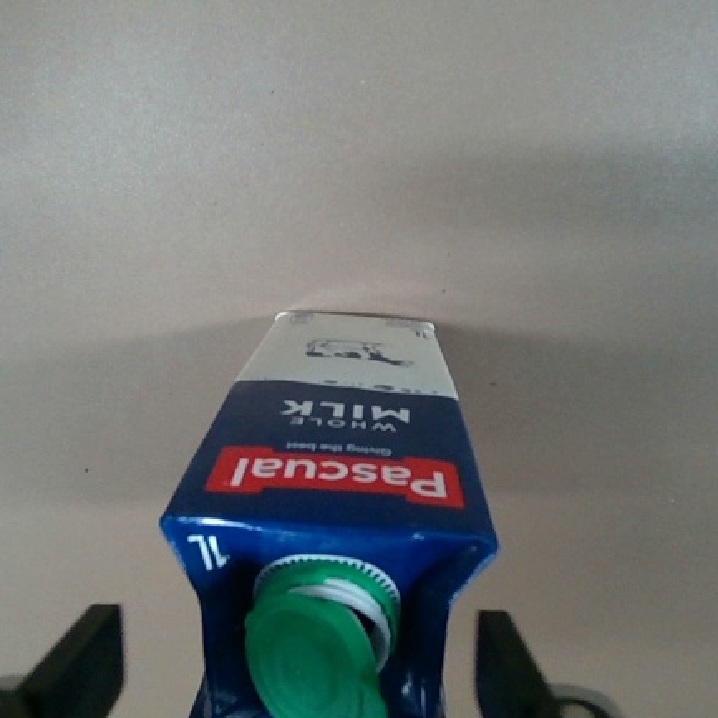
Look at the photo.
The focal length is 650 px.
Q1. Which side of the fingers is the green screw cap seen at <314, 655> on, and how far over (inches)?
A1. right by 0.2

